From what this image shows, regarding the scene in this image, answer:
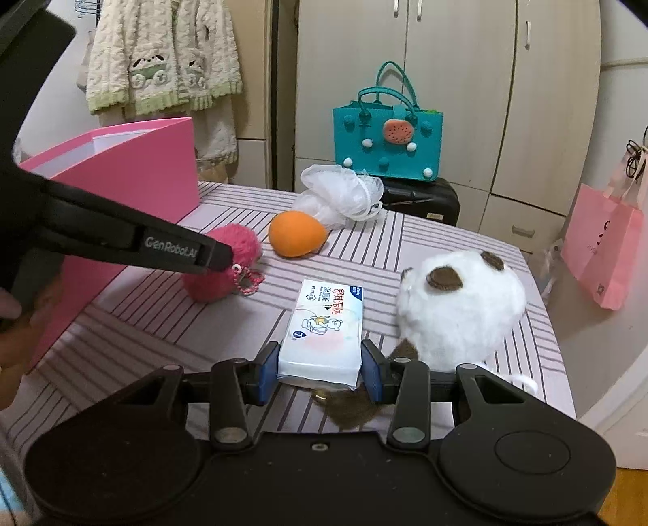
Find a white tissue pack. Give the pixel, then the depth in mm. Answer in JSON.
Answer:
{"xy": [324, 324], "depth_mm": 150}

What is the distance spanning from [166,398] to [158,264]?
0.048 meters

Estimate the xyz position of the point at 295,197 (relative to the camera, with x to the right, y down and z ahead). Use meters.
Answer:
(-0.030, -0.106, 0.367)

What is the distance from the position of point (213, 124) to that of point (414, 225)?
1.038 metres

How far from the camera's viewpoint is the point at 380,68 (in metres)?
0.740

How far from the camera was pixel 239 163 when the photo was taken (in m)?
1.220

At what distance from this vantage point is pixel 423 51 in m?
0.680

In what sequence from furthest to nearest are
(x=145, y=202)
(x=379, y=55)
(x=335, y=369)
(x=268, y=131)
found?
(x=268, y=131)
(x=379, y=55)
(x=145, y=202)
(x=335, y=369)

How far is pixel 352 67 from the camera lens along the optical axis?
30.39 inches

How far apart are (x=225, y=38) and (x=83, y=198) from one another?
112.1cm

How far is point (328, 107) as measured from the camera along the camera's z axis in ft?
2.868

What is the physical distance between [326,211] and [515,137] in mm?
877

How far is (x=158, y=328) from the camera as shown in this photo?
188 mm

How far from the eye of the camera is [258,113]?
105.4 cm

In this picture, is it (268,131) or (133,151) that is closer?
(133,151)

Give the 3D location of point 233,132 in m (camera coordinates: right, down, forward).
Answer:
(-0.356, -0.616, 1.107)

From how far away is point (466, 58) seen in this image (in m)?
0.647

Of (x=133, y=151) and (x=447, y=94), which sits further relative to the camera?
(x=447, y=94)
